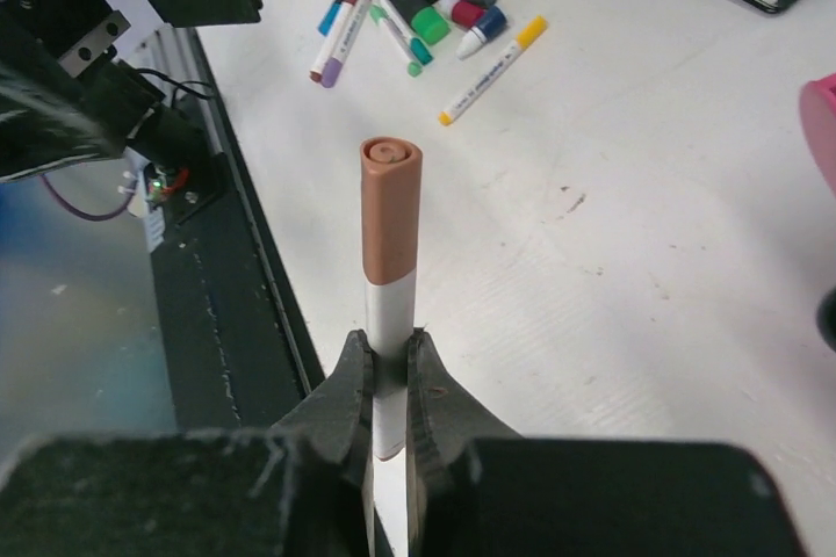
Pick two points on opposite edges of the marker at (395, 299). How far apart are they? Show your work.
Physical size ≈ 1.1 cm
Opposite edges: (366, 299), (413, 299)
Apparent size = 413 - 366 = 47 px
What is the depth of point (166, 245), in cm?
55.4
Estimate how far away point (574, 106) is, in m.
0.39
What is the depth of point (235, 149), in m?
0.56
